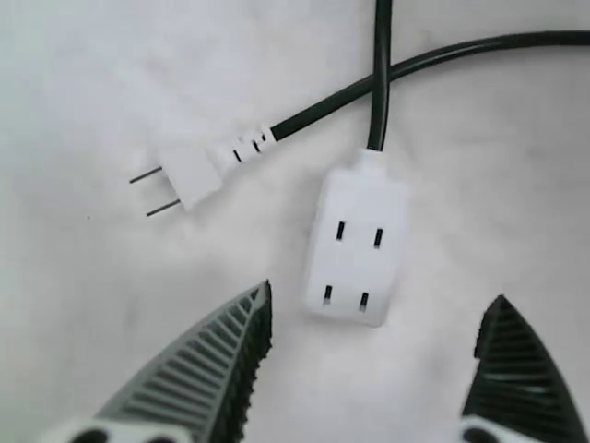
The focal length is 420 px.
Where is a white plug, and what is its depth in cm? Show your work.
Position in the image: (361, 219)
Edge pixels: (341, 318), (376, 152)
Apparent span = √((376 - 341)² + (318 - 152)²) = 170 px
Physical span ≈ 5.9 cm
Distance from the camera = focal length × physical span / apparent span = 420 × 5.9 / 170 = 14.6 cm
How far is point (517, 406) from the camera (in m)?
0.08
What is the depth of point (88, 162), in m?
0.16
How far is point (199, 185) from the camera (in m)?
0.15
